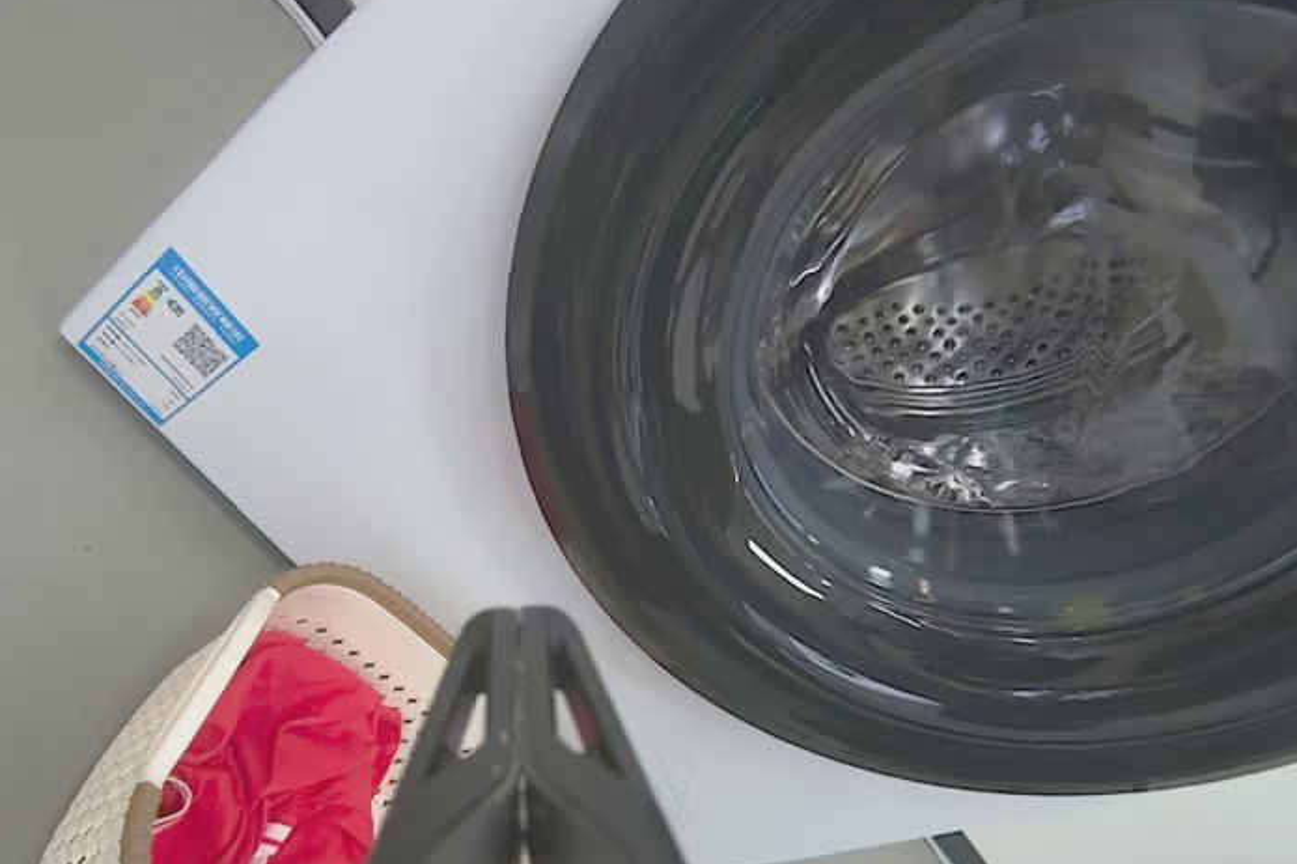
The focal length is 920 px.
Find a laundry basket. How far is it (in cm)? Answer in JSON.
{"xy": [323, 603], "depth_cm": 49.4}
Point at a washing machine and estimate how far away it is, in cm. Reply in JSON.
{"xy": [1120, 336], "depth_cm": 42.2}
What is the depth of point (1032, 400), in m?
0.452
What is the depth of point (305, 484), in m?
0.569
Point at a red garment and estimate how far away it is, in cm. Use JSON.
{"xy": [290, 752], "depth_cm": 47.7}
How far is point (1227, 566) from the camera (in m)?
0.436
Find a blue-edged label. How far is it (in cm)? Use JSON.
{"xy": [167, 342], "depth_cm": 53.0}
